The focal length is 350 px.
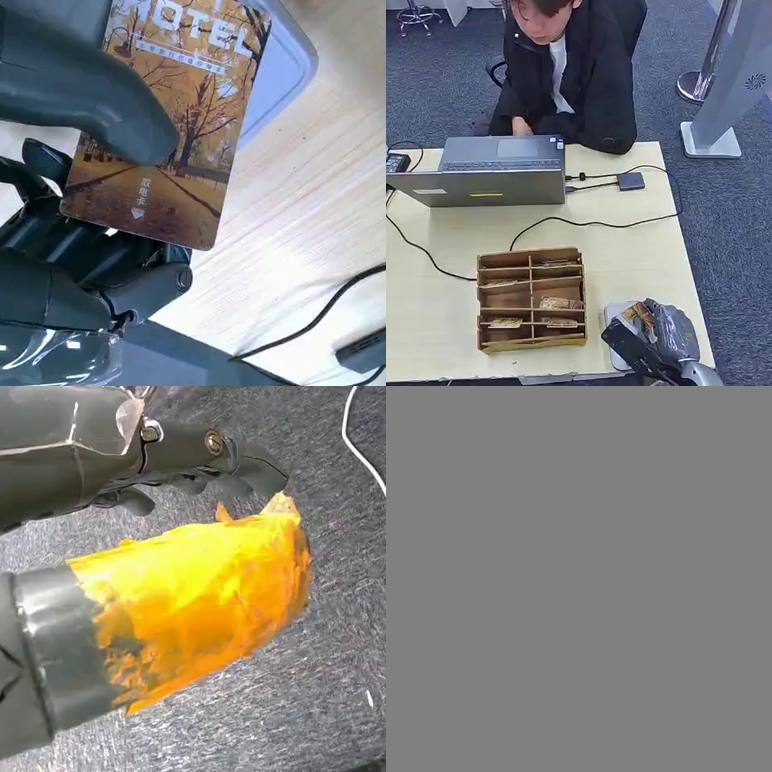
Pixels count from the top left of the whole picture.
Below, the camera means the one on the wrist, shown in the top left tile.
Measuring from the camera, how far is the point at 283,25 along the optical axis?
5.16 inches

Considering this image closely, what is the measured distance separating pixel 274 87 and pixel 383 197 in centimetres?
12.3

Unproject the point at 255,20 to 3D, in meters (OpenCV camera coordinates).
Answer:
(0.022, -0.061, 0.124)

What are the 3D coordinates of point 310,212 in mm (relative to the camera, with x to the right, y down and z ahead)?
(73, 12, 224)

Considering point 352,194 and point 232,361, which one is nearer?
point 352,194

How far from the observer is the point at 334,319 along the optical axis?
32.6 cm

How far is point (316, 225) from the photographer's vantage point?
23.3 cm

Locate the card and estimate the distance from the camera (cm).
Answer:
[198, 119], 12.2 cm

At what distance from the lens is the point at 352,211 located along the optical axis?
0.230 m

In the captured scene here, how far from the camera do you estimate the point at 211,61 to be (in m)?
0.122

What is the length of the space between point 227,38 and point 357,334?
0.338m

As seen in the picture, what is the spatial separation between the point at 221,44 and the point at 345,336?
333 mm

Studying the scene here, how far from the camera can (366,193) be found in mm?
221

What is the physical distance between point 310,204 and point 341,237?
4.7cm

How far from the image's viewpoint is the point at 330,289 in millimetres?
289

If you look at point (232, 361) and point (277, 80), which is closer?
point (277, 80)

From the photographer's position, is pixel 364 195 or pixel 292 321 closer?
pixel 364 195

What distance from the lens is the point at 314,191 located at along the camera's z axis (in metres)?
0.212
